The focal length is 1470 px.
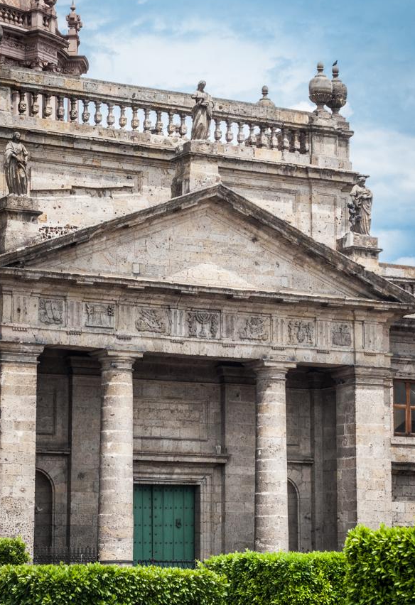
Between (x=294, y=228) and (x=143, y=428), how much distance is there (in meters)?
6.68

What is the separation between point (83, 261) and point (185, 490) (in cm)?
762

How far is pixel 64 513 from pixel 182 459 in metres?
3.69

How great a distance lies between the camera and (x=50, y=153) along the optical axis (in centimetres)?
4022

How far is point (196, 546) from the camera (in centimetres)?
3976

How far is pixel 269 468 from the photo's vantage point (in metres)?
37.5

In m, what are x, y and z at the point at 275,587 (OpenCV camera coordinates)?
(1.36, 5.70, 29.46)

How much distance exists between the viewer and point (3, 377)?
34.8 m

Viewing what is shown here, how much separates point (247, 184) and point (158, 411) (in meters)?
7.36

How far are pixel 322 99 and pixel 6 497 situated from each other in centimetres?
1622

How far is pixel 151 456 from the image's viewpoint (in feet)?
128

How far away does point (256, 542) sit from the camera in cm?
3738

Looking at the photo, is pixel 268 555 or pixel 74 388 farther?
pixel 74 388

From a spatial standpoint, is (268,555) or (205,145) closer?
(268,555)

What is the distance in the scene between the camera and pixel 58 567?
84.1 feet

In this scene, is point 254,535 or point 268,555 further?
point 254,535

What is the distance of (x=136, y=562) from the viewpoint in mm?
38762

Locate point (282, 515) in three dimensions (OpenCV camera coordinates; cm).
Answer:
(190, 541, 3738)

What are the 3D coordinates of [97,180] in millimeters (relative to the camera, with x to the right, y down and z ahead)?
(-3037, -3390, 40780)

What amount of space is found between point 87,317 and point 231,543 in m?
8.07

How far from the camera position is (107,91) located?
136ft
